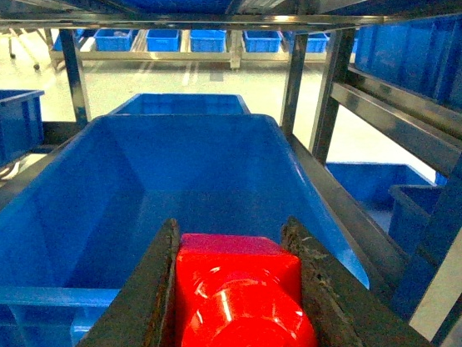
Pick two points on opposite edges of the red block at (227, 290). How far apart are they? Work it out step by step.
Real size ~ 2.9 cm
Edge pixels: (176, 290), (300, 290)
Size in pixels = 300 - 176 = 124 px
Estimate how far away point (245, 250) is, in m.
0.083
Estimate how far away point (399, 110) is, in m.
0.666
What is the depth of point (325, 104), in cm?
98.1
